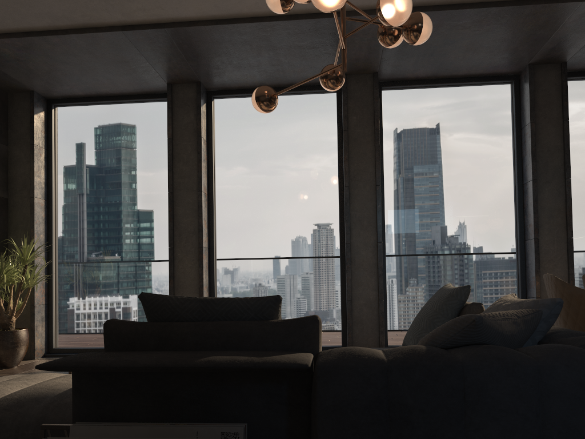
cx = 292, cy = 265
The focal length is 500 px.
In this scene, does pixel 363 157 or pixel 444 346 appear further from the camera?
pixel 363 157

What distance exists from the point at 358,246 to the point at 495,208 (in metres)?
1.56

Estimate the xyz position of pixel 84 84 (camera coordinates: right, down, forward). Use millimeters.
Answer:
(-2270, -1983, 5515)

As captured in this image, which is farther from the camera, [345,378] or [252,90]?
[252,90]

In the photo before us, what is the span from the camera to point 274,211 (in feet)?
18.7

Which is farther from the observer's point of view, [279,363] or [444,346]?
[444,346]

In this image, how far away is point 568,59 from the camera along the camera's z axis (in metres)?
5.12

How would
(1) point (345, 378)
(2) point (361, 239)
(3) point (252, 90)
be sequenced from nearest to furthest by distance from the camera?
(1) point (345, 378)
(2) point (361, 239)
(3) point (252, 90)

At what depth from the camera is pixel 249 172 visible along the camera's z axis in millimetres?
5723

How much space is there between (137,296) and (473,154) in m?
4.08

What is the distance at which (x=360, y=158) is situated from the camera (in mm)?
5349

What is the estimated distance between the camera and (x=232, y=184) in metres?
5.74

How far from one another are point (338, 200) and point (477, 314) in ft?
13.4

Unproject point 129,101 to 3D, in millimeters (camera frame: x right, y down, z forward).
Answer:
(-1892, -1912, 5874)

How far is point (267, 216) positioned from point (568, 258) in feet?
10.4

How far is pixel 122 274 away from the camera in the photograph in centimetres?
582

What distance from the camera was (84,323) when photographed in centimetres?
584

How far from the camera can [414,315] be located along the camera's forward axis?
5514mm

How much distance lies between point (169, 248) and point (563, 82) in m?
4.45

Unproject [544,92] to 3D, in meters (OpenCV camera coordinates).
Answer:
(2.60, -1.79, 5.20)

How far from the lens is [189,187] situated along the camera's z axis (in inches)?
217

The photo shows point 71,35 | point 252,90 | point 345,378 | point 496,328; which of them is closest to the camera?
point 345,378

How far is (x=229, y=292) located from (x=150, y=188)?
4.95ft
